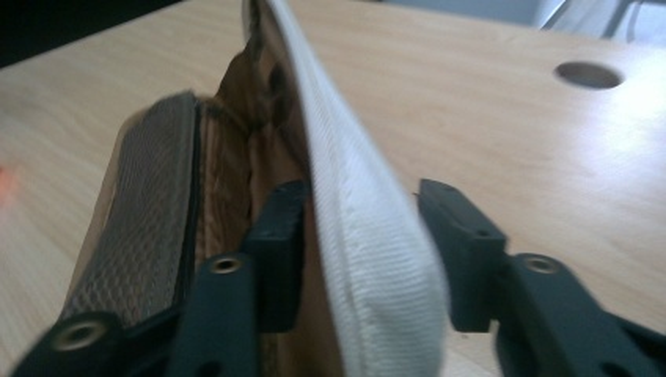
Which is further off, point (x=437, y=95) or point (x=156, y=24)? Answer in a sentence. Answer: Of point (x=437, y=95) and point (x=156, y=24), the camera is farther from point (x=156, y=24).
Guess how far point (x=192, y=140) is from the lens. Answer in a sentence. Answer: Point (x=192, y=140) is at a depth of 7 inches.
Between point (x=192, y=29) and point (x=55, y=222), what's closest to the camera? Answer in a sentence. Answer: Comparing point (x=192, y=29) and point (x=55, y=222), the smaller distance from the camera belongs to point (x=55, y=222).
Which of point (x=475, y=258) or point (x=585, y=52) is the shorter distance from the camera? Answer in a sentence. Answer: Between point (x=475, y=258) and point (x=585, y=52), the one more in the foreground is point (x=475, y=258).
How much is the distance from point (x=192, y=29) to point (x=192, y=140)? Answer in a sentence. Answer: The segment joining point (x=192, y=29) and point (x=192, y=140) has a length of 14 inches.
